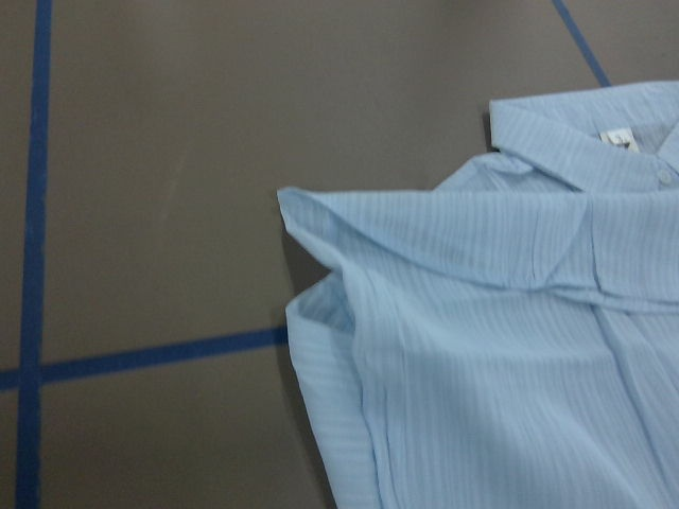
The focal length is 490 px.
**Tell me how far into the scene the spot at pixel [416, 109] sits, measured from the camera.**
33.6 centimeters

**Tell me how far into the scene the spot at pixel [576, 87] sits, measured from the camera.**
37.2 centimeters

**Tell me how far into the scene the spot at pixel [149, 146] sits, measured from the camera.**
29.0 centimeters

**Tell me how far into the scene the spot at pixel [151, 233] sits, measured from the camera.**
26.7 centimeters

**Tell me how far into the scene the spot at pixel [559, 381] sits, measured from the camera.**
26.3 centimeters

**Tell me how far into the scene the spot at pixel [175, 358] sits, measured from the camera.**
24.2 centimeters

